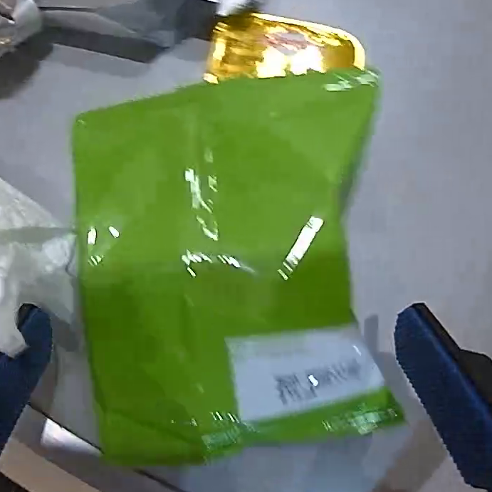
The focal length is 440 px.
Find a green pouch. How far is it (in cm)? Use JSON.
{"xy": [213, 268], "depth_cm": 11.1}
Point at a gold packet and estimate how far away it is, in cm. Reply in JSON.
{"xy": [248, 43], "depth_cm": 13.1}
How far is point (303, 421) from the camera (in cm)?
10.4
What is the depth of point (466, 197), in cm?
14.4
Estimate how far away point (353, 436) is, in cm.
12.7
